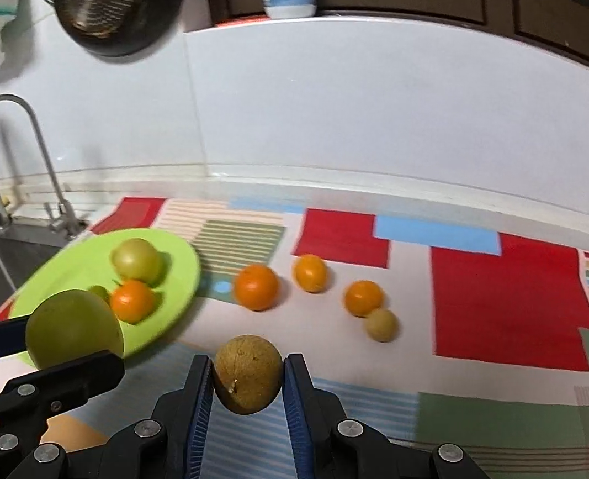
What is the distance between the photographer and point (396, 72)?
33.3 centimetres

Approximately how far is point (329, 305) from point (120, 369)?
0.209m

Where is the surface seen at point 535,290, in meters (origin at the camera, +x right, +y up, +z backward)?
(0.267, -0.046, -0.301)

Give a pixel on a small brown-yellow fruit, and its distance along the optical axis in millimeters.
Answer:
[249,374], 104 millimeters

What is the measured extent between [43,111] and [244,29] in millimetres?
410

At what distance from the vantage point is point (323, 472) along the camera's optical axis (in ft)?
0.211

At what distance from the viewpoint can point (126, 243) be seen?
31.0 centimetres

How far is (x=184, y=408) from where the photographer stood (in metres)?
0.082

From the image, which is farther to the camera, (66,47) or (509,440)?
(66,47)

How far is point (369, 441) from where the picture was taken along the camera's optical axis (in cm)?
7.2

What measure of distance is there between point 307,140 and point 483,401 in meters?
0.336

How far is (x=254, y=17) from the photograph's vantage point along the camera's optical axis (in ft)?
1.261

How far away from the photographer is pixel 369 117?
0.370 metres

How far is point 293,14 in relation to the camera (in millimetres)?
334

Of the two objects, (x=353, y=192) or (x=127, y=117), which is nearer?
(x=353, y=192)

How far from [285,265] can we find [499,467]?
27.7cm

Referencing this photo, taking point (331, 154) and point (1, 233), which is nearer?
point (331, 154)

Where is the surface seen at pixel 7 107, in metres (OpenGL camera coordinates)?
(-0.567, 0.295, -0.473)
